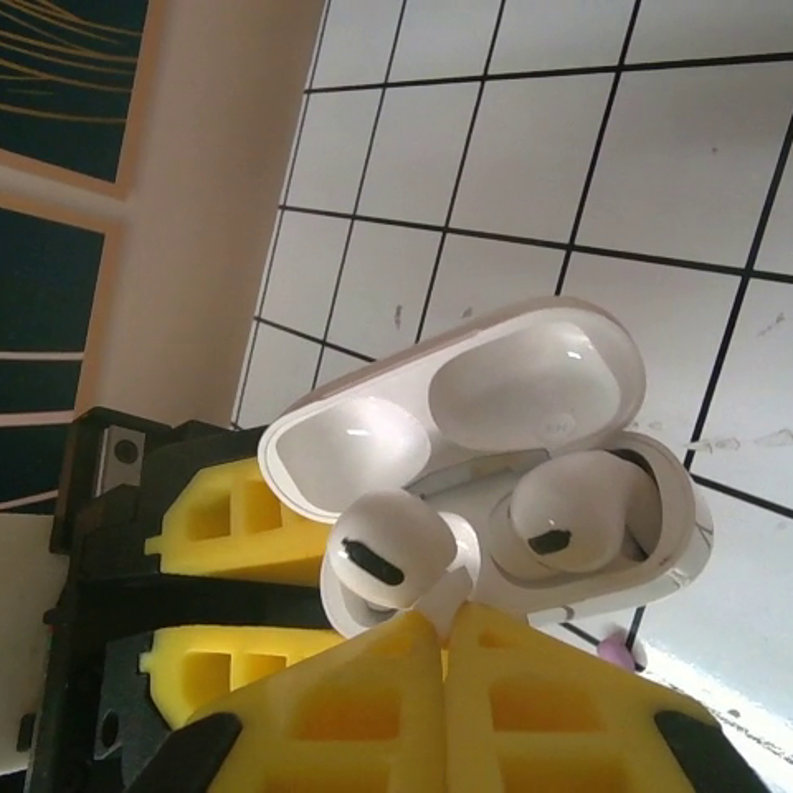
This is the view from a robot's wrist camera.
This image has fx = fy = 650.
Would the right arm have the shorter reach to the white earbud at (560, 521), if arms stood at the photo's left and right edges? Yes.
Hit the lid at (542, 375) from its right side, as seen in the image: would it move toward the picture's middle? Yes.
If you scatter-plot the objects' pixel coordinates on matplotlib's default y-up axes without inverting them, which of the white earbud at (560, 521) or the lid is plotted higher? The white earbud.
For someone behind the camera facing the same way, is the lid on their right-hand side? Yes.
